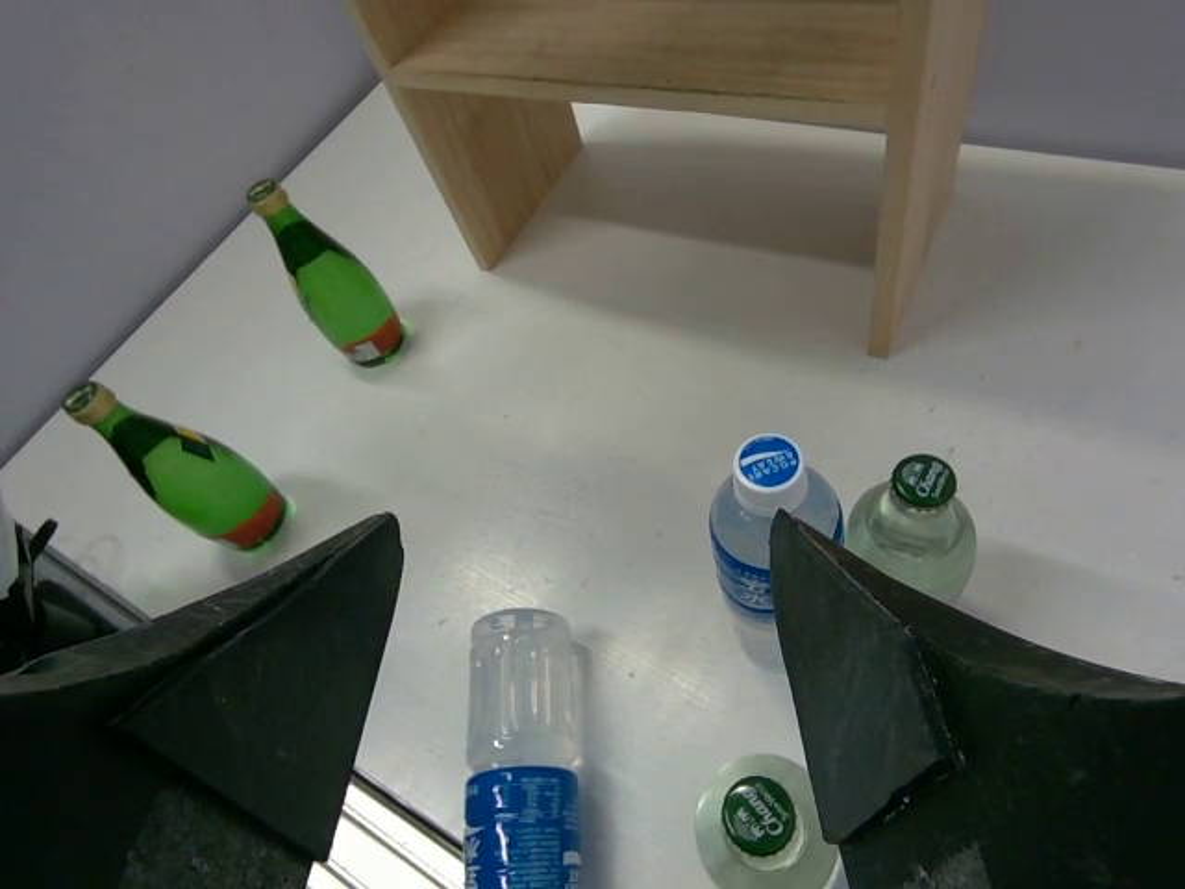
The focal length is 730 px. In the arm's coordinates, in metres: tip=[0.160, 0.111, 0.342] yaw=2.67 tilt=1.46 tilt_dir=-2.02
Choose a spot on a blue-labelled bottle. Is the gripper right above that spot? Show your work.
Blue-labelled bottle: pixel (524, 723)
Spot straight below the gripper: (748, 779)
Error right in the image ≈ -0.124 m
Error up in the image ≈ 0.029 m
Image right, in the arm's axes = (cos(yaw), sin(yaw)) = (cos(2.67), sin(2.67)) = (-0.891, 0.454)
Image up, in the arm's axes = (-sin(yaw), cos(yaw)) = (-0.454, -0.891)
Move = error right × image right + error up × image up = -0.124 × (-0.891, 0.454) + 0.029 × (-0.454, -0.891) = (0.097, -0.082) m
Target = tip + move = (0.160, 0.111) + (0.097, -0.082) = (0.257, 0.029) m
Distance to move = √(0.097² + (-0.082)²) = 0.127 m
Lined up (within 0.02 m)? 0.127 ≥ 0.02, so no
